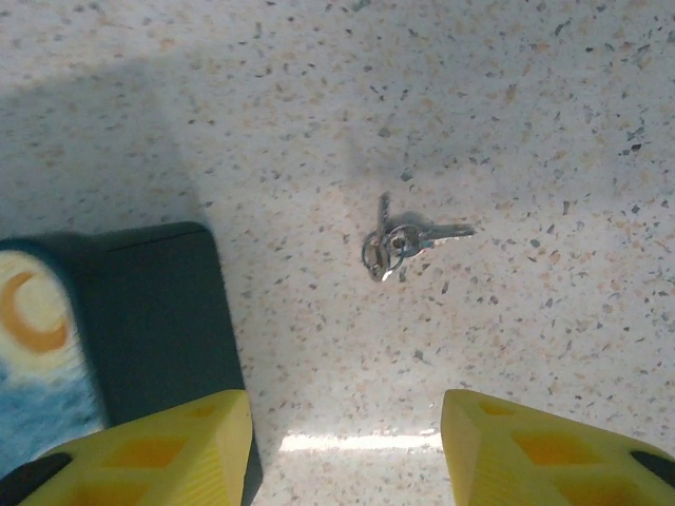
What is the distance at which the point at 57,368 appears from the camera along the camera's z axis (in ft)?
0.318

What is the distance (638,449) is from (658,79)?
12.1 cm

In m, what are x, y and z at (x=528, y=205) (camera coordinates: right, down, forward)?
(0.066, -0.018, 0.143)

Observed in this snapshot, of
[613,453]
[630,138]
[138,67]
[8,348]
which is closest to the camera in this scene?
[613,453]

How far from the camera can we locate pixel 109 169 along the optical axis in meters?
0.169

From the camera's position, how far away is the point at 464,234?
147 mm

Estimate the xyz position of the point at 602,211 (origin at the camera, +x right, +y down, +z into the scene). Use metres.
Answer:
(0.090, -0.016, 0.139)

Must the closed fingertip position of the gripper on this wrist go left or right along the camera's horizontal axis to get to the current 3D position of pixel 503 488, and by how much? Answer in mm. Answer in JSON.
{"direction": "right", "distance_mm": 23}

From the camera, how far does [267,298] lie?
0.166 m

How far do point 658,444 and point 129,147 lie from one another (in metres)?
0.231

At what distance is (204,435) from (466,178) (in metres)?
0.117

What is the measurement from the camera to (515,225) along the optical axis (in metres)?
0.145

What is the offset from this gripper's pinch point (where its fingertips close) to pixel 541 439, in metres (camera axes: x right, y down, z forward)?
(0.034, -0.003, -0.021)

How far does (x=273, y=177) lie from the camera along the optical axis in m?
0.157

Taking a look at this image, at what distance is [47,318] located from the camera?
9.5cm

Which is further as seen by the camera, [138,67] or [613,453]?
[138,67]

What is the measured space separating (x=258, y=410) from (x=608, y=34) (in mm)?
187

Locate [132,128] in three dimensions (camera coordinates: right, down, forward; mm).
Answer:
(-83, -52, 164)

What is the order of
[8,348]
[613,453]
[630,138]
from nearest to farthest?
[613,453], [8,348], [630,138]

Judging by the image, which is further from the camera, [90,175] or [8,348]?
[90,175]

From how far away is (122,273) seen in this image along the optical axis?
0.361ft

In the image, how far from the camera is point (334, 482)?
0.175 m

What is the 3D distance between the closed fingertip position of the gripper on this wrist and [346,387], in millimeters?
76

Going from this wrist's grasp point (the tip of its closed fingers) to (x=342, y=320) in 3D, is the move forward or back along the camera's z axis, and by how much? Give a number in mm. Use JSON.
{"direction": "forward", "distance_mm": 69}

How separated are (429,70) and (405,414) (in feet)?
0.425

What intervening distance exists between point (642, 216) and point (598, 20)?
65mm

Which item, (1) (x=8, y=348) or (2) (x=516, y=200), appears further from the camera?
(2) (x=516, y=200)
